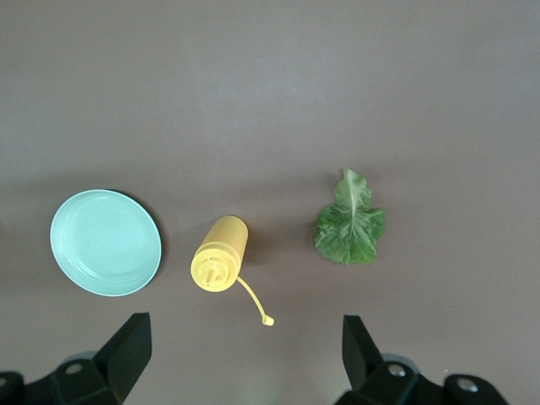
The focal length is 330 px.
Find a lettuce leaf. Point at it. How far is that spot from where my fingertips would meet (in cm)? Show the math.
Where the fingertips would meet: at (250, 322), depth ≈ 16.4 cm
Lettuce leaf: at (349, 224), depth ≈ 55.4 cm
Ahead = object depth - fingertip depth = 55.4 - 16.4 = 39.0 cm
Right of the fingertips ≈ 14.3 cm
Down from the fingertips ≈ -2.5 cm
Total distance = √(ahead² + right² + down²) = √(39.0² + 14.3² + (-2.5)²) = 41.6 cm
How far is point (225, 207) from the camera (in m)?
0.574
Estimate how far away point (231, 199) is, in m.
0.570
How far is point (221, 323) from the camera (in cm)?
62.6
